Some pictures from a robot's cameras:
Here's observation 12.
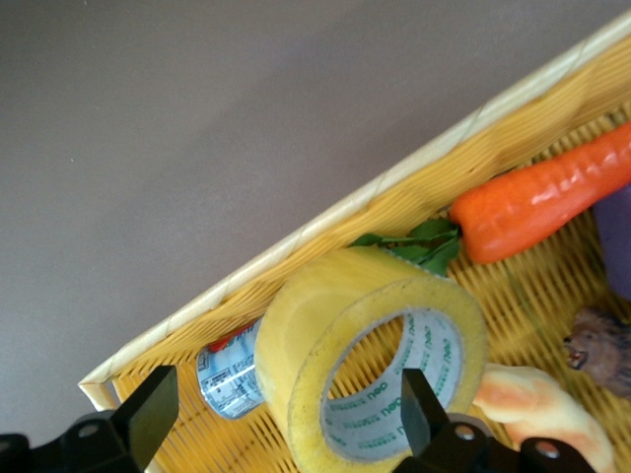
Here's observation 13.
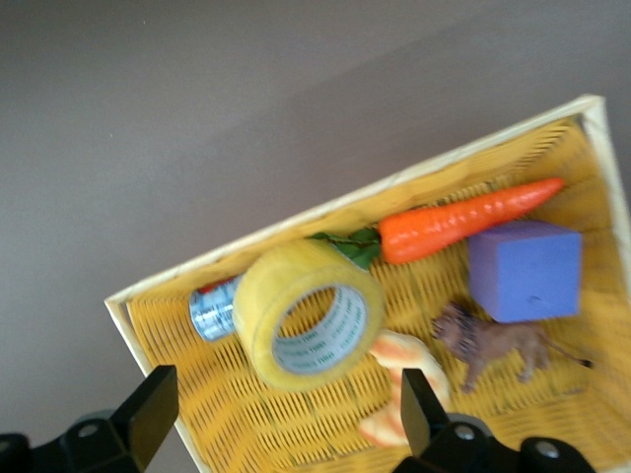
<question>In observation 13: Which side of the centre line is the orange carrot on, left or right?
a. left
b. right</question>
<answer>b</answer>
